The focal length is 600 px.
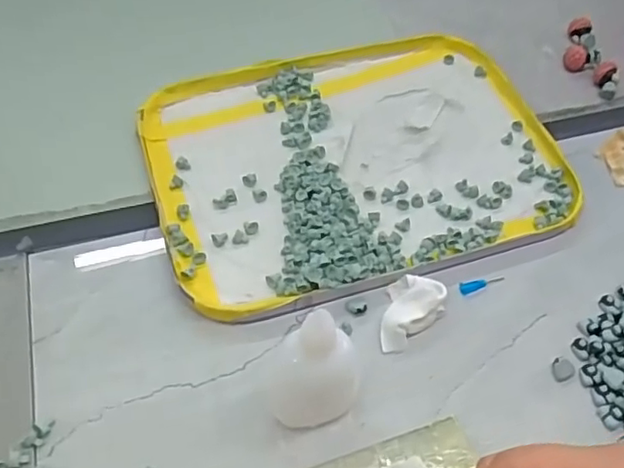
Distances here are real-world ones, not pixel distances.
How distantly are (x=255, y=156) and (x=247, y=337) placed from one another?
0.14 meters

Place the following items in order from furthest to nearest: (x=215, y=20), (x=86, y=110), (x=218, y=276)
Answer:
(x=215, y=20) > (x=86, y=110) > (x=218, y=276)

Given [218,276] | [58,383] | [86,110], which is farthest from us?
[86,110]

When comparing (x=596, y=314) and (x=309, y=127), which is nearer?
(x=596, y=314)

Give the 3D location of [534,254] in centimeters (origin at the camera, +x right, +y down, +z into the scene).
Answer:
(14.2, 1.3, 38.0)

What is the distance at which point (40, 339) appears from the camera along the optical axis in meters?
0.34

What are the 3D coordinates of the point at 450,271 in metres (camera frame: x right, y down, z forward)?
(0.085, 0.023, 0.364)

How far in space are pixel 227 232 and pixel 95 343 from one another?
9.8 centimetres

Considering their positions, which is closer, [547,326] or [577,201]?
[547,326]

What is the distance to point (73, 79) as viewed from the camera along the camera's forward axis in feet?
1.91

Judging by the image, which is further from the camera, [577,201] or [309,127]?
[309,127]

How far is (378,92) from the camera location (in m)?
0.46

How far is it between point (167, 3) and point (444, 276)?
0.44 metres

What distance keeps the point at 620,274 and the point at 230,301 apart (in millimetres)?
242

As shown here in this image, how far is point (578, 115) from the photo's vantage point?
0.46m

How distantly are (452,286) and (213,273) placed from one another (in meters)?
0.14

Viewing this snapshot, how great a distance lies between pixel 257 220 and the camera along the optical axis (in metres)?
0.39

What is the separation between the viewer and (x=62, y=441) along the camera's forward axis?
308mm

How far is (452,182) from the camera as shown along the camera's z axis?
16.17 inches

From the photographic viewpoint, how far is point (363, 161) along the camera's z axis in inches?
16.55

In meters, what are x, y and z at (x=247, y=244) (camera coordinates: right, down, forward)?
(-0.040, 0.006, 0.378)

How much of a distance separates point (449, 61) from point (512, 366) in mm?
259

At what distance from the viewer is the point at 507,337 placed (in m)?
0.34
